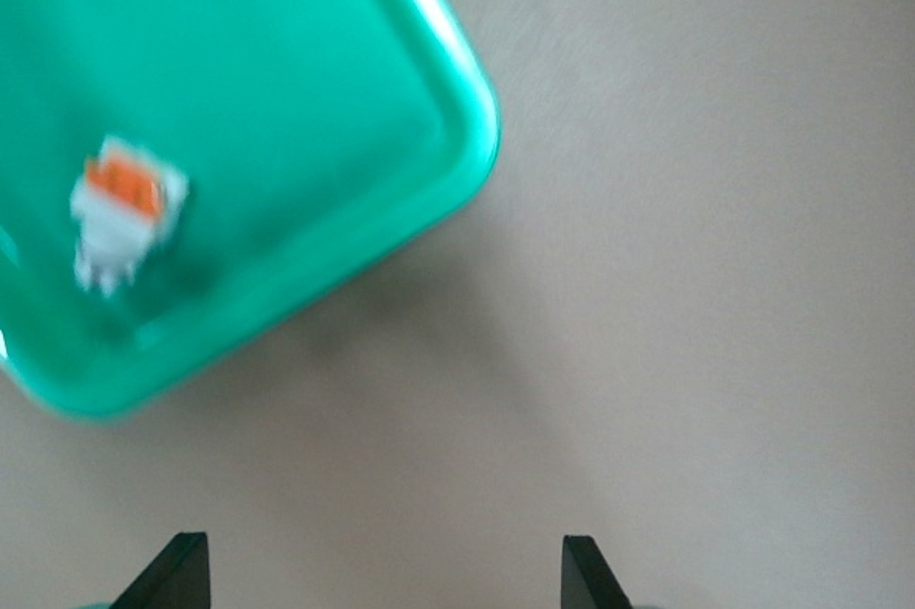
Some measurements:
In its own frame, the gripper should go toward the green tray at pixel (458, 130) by 2.5 cm right and 13.8 cm up.
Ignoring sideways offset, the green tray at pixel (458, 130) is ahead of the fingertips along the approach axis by 11.4 cm.
